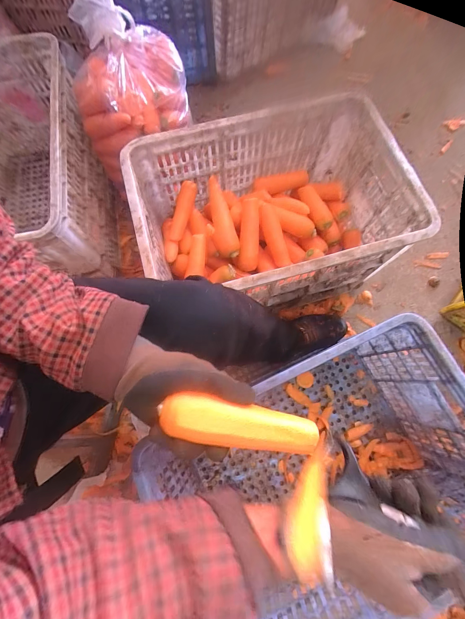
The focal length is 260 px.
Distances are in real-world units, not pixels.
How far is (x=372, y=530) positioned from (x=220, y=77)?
3.826 ft

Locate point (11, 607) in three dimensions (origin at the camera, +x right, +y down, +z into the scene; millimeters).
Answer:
(-137, 185, 163)

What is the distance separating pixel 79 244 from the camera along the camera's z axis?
55.0 cm

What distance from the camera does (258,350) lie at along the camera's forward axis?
1.518ft

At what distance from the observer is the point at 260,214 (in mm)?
600

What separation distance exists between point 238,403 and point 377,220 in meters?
0.550

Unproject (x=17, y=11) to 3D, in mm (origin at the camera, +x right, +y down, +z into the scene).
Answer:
(-656, -909, 804)

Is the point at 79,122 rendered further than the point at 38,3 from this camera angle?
No

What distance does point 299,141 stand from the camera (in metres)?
0.592

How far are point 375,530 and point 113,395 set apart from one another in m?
0.254

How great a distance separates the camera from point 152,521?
0.212 meters

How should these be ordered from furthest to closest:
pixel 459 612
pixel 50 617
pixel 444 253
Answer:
1. pixel 444 253
2. pixel 459 612
3. pixel 50 617

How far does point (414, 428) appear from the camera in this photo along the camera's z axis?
569 millimetres

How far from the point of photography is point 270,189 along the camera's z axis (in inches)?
27.68

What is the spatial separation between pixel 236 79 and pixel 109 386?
39.64 inches

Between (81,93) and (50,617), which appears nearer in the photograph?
(50,617)

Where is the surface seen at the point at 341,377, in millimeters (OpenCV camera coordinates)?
(273, 170, 661)

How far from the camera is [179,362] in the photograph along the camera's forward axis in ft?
0.823

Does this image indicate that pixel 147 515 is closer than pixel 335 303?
Yes

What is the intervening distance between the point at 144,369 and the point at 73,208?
18.83 inches

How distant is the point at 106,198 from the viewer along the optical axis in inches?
28.58

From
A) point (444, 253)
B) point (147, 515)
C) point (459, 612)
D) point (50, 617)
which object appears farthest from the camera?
point (444, 253)

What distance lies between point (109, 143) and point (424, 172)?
905mm
